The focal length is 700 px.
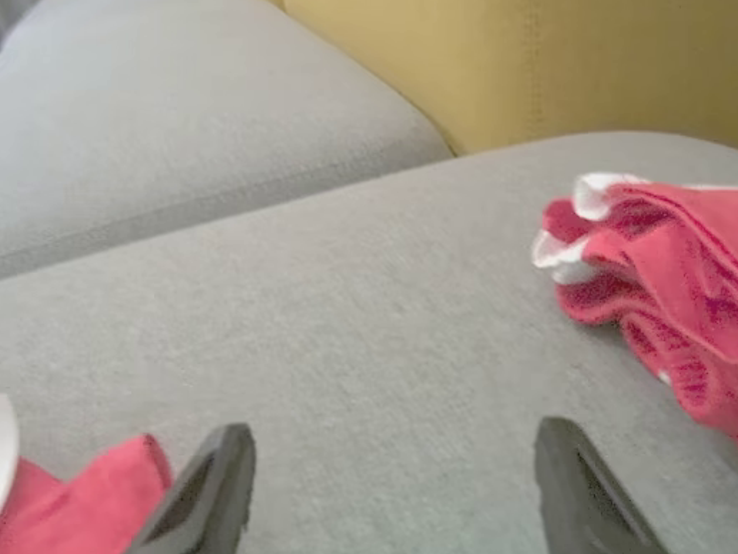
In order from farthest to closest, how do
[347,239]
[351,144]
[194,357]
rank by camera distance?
[351,144] > [347,239] > [194,357]

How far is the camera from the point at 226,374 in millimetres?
244

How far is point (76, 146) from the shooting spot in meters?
0.621

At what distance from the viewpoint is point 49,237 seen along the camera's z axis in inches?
21.13

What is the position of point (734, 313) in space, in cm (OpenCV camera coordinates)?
(8.7, 0.9, 16.4)

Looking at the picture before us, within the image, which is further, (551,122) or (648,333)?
(551,122)

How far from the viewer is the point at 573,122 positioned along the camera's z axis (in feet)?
1.802

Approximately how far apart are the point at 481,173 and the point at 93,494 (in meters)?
0.287

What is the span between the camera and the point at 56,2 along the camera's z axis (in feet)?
6.429

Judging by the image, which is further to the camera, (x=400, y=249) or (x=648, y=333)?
(x=400, y=249)

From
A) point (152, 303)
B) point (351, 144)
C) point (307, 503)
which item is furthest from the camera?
point (351, 144)

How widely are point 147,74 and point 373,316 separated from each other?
0.623 m

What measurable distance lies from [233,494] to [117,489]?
9.0 centimetres

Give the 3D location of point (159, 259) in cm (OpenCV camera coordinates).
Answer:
(-10.5, -0.8, 36.0)

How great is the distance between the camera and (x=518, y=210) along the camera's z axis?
33.4 cm

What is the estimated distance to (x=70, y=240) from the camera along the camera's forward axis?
0.540 meters

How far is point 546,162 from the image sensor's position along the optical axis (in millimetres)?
403

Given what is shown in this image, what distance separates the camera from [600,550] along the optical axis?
3.07 inches

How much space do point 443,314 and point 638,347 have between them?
0.232 ft

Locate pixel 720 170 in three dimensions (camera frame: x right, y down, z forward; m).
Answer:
(0.175, -0.053, 0.356)

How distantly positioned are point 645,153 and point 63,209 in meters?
0.415

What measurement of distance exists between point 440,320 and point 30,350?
0.165 meters

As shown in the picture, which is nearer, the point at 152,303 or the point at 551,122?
the point at 152,303
